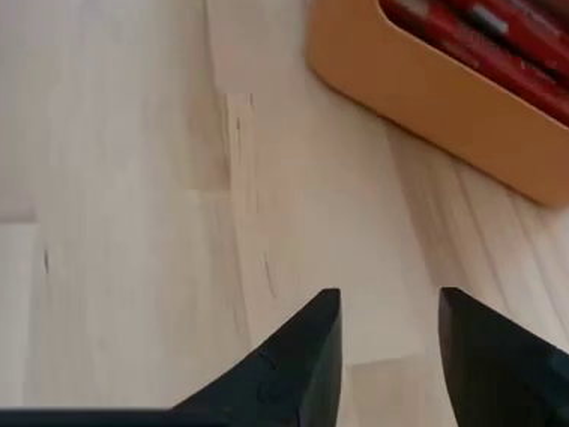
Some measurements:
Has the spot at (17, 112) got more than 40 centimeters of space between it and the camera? no
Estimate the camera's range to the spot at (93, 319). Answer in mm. That's 221 millimeters.
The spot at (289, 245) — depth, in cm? Its depth is about 26.4 centimeters.
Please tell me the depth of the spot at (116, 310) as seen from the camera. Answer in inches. Close to 8.9 inches.
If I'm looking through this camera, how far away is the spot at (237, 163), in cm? Maybe 28.3 centimeters.
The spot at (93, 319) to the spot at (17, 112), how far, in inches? The distance is about 4.6 inches.
